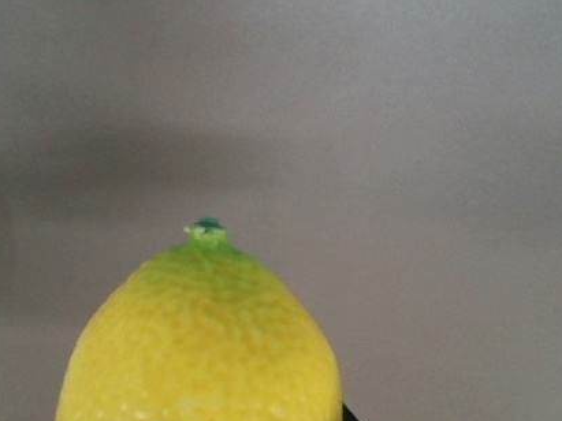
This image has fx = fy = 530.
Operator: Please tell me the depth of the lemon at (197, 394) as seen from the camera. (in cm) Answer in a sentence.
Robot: The camera is 8.7 cm from the lemon at (197, 394).
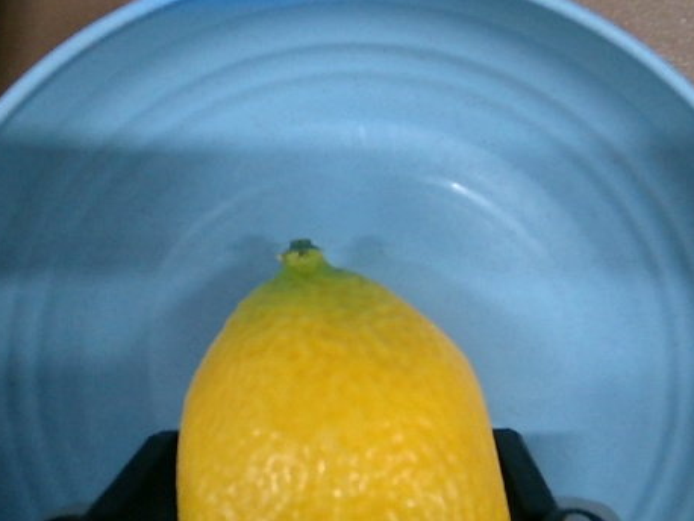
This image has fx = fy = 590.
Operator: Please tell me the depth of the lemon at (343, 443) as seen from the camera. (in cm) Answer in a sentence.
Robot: The camera is 9.0 cm from the lemon at (343, 443).
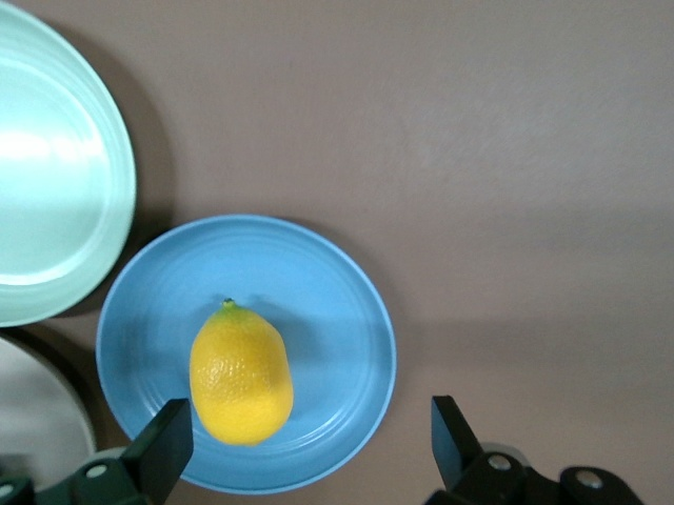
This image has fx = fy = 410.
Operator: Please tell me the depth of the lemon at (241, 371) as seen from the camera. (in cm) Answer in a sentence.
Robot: The camera is 23.1 cm from the lemon at (241, 371).
